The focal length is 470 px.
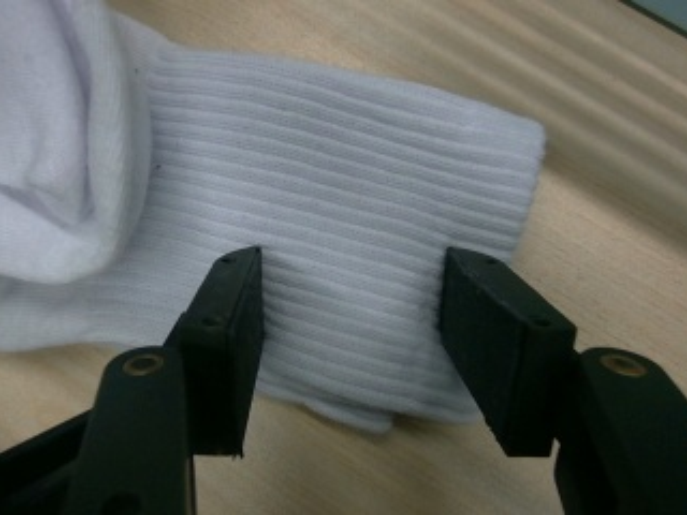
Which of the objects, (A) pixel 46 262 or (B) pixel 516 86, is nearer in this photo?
(A) pixel 46 262

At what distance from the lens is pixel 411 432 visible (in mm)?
115

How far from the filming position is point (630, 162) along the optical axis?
11.9 cm

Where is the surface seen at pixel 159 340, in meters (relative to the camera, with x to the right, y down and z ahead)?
(-0.039, 0.018, 0.097)

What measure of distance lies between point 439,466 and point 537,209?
0.067 metres

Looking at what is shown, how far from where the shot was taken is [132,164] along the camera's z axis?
8.2 centimetres

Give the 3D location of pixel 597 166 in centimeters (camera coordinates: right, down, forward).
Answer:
(6.2, -2.3, 11.9)

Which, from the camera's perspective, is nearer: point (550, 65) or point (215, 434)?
point (215, 434)

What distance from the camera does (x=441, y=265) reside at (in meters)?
0.097

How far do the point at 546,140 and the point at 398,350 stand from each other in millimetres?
67

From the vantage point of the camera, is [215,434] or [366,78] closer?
[215,434]

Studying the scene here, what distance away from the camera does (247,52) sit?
120 mm

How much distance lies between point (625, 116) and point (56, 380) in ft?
0.520

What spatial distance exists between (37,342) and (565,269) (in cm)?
12.5

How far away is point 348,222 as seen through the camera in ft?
0.354

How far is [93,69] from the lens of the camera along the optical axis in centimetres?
7.7

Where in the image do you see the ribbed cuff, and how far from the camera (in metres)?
[342, 162], 0.107 metres

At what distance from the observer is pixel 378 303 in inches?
3.67
